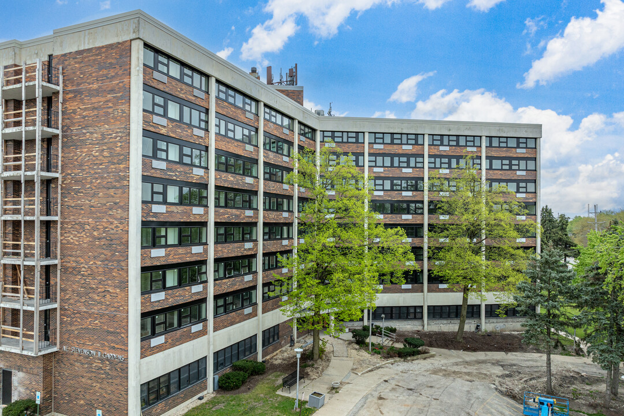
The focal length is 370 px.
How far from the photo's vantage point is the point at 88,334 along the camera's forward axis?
56.1 ft

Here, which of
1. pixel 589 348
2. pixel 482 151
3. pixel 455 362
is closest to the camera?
pixel 589 348

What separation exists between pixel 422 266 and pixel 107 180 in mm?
27785

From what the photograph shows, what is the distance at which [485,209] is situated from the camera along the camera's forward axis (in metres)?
30.0

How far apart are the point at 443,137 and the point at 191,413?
30.8 m

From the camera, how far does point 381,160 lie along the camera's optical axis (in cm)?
3519

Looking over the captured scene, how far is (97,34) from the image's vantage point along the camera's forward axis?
17.2 meters

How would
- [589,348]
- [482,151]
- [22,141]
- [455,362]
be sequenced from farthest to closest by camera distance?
[482,151] > [455,362] > [589,348] > [22,141]

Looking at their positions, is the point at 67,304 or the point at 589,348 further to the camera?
the point at 589,348

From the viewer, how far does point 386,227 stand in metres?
35.2

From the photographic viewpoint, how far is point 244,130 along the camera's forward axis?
79.7 feet

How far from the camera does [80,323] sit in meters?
17.3

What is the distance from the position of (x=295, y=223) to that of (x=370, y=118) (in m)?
12.6

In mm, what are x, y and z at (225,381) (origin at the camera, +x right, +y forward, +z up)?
(-4890, 20906, -9797)

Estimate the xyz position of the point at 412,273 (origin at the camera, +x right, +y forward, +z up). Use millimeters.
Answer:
(9547, 34969, -6155)

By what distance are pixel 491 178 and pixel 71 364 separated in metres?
35.9

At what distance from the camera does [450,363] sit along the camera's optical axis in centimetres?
2677

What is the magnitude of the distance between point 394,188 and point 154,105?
23.4 meters

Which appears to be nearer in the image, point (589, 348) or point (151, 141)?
point (151, 141)

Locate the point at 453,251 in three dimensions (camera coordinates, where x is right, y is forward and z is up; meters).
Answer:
(11.69, 30.56, -3.61)

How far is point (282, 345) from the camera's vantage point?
28672 millimetres

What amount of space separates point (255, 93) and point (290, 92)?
30.9 ft

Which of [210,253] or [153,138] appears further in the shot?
[210,253]
